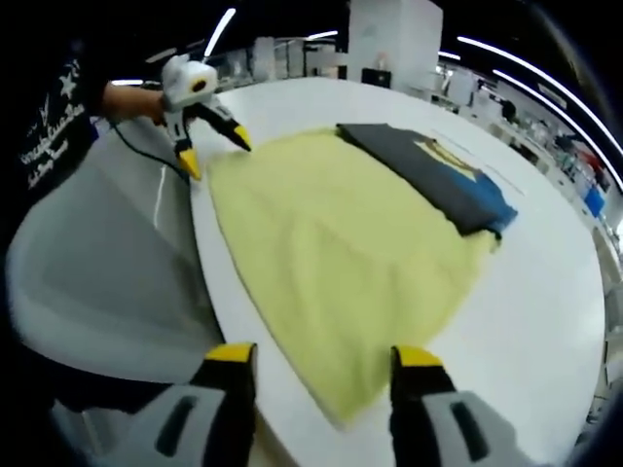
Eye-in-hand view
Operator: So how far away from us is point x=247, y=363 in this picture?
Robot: 8.4 centimetres.
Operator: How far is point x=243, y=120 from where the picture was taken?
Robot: 45.0 centimetres.
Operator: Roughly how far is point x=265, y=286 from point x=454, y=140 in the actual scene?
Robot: 55.4 centimetres.
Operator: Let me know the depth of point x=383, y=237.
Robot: 18.1 centimetres.
